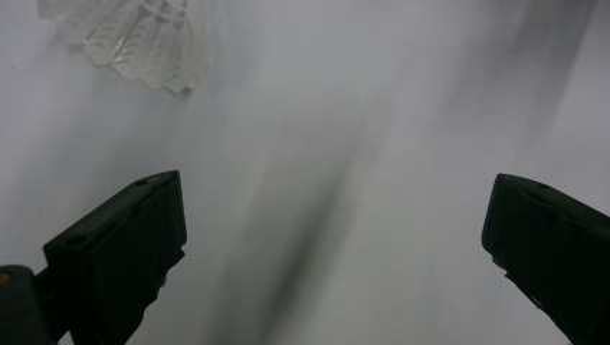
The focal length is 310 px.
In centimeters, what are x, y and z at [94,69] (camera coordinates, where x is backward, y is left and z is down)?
(-13.9, 9.5, -4.6)

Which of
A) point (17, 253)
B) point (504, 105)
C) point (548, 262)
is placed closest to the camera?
point (548, 262)

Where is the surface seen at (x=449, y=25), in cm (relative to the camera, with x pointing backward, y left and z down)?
(-17.2, -8.0, -8.2)

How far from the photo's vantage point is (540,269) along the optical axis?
0.238 feet

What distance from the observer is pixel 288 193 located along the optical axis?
5.97 inches

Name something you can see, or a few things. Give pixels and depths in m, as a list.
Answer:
- feather skirt (135, 43): 0.143 m

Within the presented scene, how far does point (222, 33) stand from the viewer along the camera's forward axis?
150mm

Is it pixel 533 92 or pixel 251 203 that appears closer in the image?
pixel 251 203

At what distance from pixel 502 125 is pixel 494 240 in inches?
4.53

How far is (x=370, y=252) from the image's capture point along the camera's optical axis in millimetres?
157

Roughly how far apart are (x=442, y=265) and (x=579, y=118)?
12.2 cm

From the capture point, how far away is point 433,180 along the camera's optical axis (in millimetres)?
165

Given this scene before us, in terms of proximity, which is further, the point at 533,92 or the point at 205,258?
the point at 533,92

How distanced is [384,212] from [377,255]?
0.87 inches

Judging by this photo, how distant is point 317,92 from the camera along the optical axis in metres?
0.16

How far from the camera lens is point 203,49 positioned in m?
0.15

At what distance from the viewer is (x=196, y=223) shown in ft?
0.47

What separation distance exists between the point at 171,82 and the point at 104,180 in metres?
0.05
